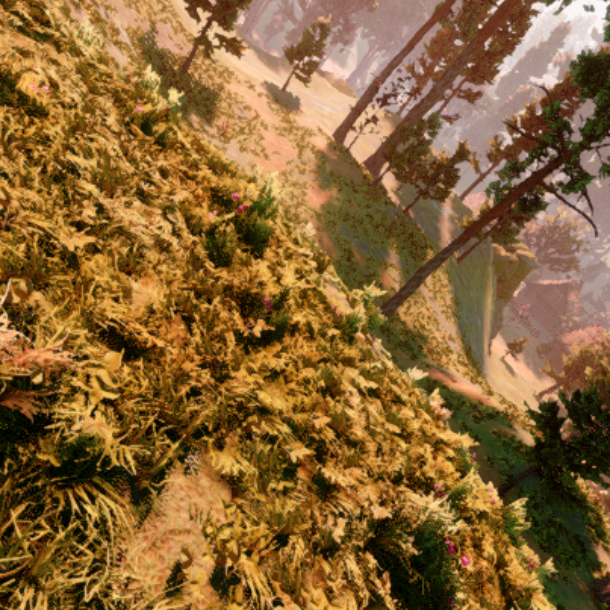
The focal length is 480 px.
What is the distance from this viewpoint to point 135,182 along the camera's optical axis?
10.5ft

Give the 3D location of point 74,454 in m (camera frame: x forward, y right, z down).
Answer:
(1.60, -0.81, 0.53)

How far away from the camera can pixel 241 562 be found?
188 centimetres

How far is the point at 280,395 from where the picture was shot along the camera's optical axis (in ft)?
10.4

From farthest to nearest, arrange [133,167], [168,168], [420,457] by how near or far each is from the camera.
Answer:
[420,457] → [168,168] → [133,167]

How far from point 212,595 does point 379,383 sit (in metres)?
2.89

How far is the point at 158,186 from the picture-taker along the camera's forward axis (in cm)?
338

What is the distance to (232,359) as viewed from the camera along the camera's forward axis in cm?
272

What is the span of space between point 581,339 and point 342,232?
209ft

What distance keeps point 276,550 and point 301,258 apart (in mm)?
3111

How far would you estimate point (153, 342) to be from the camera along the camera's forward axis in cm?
228

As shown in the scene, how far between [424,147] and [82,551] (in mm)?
35082

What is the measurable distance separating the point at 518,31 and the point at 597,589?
157ft

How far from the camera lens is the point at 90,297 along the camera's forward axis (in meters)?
2.00

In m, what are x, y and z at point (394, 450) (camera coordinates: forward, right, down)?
(3.98, 0.71, 1.19)

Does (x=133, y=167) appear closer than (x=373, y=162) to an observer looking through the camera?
Yes

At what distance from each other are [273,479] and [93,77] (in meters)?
3.52

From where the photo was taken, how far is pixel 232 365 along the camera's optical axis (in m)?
2.70

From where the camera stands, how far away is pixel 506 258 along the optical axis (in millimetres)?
49159

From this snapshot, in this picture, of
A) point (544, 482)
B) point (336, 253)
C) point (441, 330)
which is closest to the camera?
point (544, 482)

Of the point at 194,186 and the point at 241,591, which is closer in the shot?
the point at 241,591

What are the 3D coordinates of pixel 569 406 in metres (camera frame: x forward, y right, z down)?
(15.98, 8.17, 3.21)

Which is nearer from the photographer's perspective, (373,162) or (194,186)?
(194,186)
